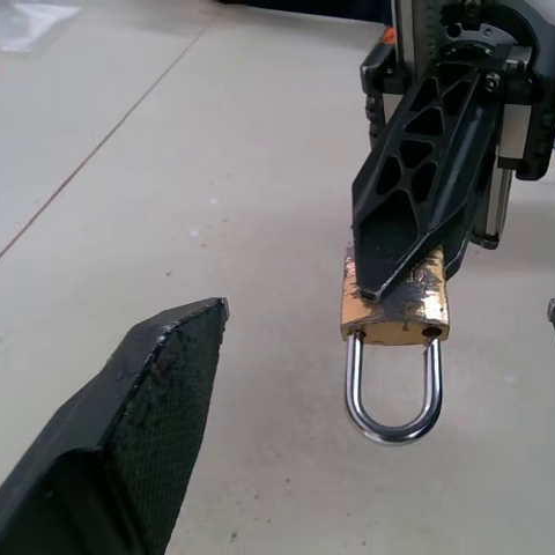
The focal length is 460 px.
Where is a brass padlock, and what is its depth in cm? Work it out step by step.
Location: (412, 315)
Opposite edges: (394, 286), (396, 443)
Size in pixels = sqrt((396 - 394)^2 + (443 - 286)^2) = 157 px
True size: about 3.3 cm
Depth = focal length * true size / size in pixels = 460 * 3.3 / 157 = 9.7 cm
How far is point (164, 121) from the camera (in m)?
0.381
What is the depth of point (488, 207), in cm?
15.9
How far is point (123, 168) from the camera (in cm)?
32.7
